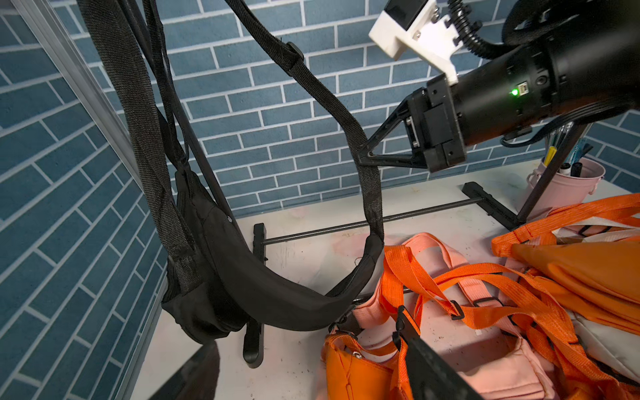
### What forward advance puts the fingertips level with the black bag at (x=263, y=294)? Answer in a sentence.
In the gripper's forward direction, the gap from the tips to the black bag at (x=263, y=294) measures 0.108 meters.

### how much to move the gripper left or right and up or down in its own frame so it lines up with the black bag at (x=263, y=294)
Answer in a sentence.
Aligning the claw with the black bag at (x=263, y=294) in the gripper's frame takes 0.051 meters to the left and 0.085 meters down.

